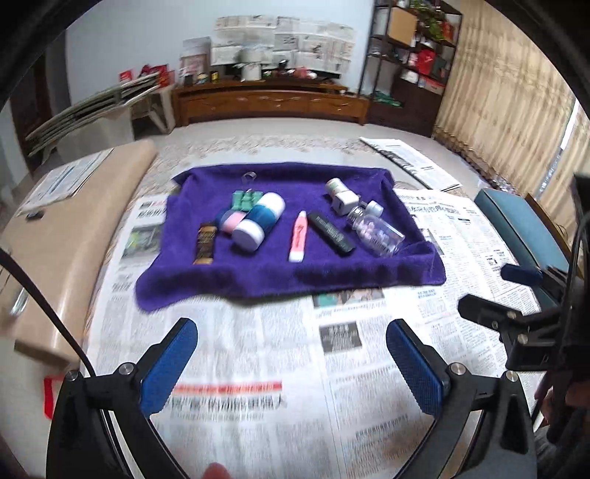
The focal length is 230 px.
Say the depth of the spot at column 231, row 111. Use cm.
Somewhere near 166.3 centimetres.
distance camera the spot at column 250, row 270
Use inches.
The depth is 8.5 inches.
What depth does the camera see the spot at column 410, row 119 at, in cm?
Close to 200.9 centimetres.
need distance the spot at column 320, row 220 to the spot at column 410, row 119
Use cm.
Best guess: 266.2 centimetres.
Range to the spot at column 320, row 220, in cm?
Around 30.0 centimetres.
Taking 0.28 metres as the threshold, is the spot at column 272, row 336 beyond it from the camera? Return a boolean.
false
